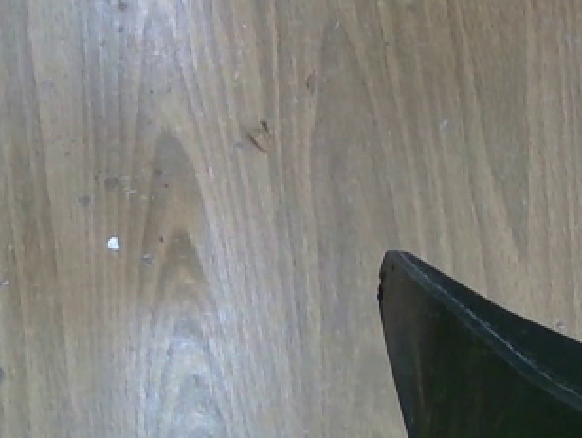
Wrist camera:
Which has the larger distance to the camera, the surface at (359, 230) or the surface at (36, 175)?
the surface at (359, 230)
Give the 3D distance separating the surface at (546, 330) and the surface at (529, 402).
about 0.020m
So is the surface at (529, 402) further from the camera than 0.06m, would you say?
yes
Which one is more distant from the lens: the surface at (0, 177) or the surface at (546, 330)?
the surface at (0, 177)
camera to the surface at (309, 270) distance pls
about 0.278m
Need depth of the surface at (338, 184) from the camera.
about 0.280m
